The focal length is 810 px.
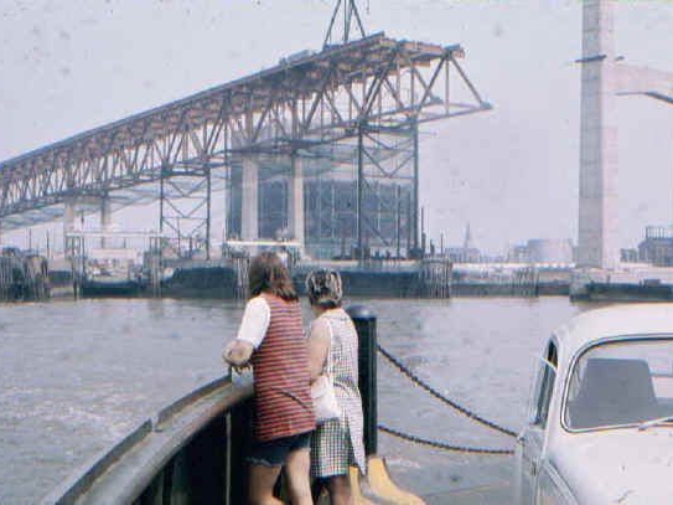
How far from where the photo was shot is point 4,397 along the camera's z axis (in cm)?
2096

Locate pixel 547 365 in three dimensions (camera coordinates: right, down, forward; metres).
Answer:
(1.08, 0.58, 4.14)

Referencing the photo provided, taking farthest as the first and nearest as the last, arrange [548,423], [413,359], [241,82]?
1. [241,82]
2. [413,359]
3. [548,423]

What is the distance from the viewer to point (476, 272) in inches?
3092

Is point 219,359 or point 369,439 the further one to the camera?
point 219,359

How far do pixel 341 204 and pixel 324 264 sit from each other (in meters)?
8.31

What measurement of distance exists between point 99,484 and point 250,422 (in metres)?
1.96

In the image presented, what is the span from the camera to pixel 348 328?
13.9 ft

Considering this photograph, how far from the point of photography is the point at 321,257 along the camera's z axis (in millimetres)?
63924

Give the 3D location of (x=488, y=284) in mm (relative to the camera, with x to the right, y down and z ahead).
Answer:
(12903, 2727, 68732)

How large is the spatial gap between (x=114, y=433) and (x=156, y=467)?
15031 mm

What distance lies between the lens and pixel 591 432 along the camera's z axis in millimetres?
3517

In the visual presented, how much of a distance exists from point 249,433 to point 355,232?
61762 mm

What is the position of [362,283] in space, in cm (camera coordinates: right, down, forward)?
(175, 208, 5464)

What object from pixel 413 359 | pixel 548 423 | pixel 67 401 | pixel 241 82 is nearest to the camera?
pixel 548 423

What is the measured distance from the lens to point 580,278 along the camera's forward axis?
52.4 meters

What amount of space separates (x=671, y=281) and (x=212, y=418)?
5491 centimetres

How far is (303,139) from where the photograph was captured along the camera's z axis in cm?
4959

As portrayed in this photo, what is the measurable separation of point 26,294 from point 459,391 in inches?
1913

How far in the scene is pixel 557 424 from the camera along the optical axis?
3.65 metres

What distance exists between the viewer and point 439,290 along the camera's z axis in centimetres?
6035

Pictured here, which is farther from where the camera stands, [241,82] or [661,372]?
[241,82]

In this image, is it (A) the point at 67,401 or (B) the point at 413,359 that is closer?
(A) the point at 67,401
